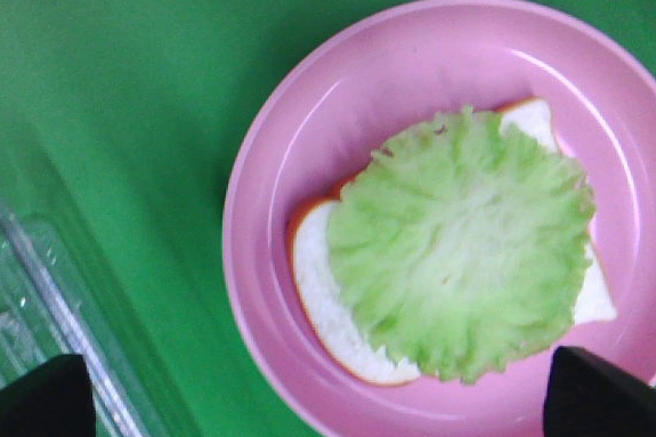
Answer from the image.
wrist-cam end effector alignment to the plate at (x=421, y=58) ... 4.6 cm right, then 6.0 cm up
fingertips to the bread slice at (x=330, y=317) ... 12.3 cm
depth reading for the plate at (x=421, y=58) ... 24.5 cm
